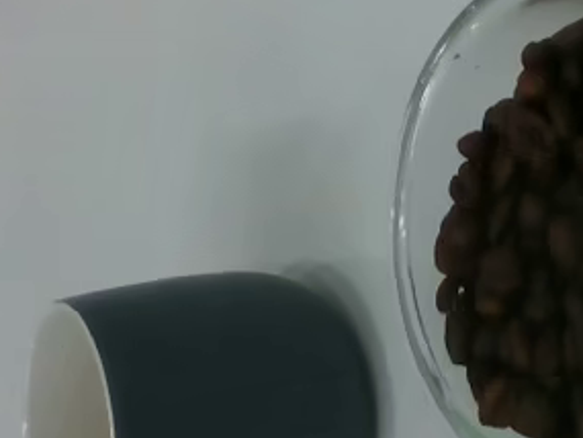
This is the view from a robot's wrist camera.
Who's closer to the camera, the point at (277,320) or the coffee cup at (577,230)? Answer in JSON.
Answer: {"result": "coffee cup at (577,230)"}
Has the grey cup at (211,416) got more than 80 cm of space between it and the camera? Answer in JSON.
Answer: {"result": false}
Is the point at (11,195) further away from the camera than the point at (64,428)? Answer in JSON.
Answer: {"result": true}
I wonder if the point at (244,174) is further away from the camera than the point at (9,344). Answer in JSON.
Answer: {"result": false}
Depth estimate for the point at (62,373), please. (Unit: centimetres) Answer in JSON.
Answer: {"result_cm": 37.9}
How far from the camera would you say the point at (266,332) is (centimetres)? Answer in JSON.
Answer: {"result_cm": 37.3}
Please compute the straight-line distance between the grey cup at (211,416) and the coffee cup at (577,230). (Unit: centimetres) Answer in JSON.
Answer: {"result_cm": 16.7}
